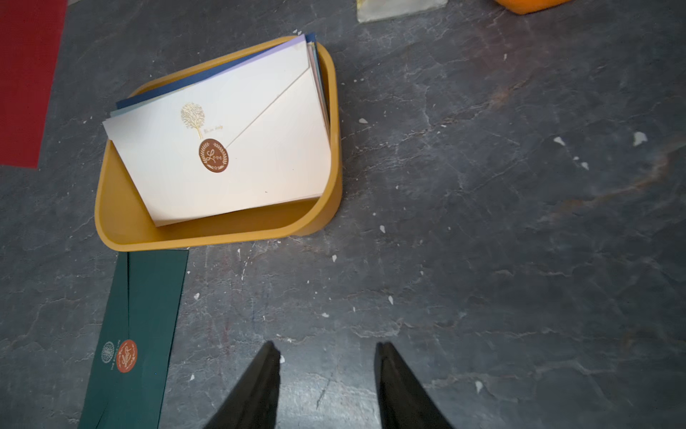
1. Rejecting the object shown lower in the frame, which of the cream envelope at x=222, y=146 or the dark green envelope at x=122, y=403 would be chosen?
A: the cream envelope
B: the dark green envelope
A: the cream envelope
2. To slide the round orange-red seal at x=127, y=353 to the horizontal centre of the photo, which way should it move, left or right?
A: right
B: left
A: right
